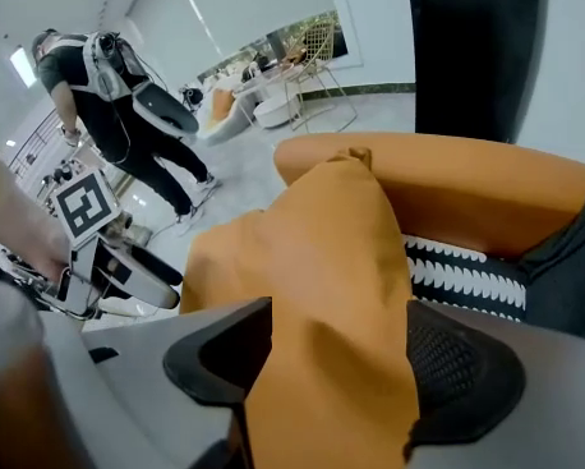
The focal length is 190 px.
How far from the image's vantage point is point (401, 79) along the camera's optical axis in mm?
1010

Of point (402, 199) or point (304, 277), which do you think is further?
point (402, 199)

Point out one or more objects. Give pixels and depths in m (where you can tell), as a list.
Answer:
- black panel (468,19)
- cushion (322,300): 0.156 m

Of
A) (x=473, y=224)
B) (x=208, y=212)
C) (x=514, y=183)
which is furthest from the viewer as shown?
(x=208, y=212)

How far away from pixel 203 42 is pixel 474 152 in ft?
9.313

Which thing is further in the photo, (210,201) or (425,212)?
(210,201)

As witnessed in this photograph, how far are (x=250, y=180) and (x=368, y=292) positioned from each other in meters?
1.300

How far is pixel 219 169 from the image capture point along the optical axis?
159.8 centimetres

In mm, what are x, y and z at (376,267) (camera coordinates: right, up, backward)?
(67, -29, -149)

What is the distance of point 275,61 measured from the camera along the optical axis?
5.155ft

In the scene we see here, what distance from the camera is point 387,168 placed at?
23.9 centimetres

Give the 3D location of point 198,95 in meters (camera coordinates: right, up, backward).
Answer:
(-1.392, 1.834, -2.231)

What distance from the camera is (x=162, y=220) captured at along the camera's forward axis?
164.3 cm

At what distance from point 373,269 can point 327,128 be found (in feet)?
4.447

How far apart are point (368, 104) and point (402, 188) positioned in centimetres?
137.5

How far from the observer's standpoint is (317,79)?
1.322 m

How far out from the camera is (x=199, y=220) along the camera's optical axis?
53.59 inches

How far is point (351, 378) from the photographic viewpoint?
0.410 feet
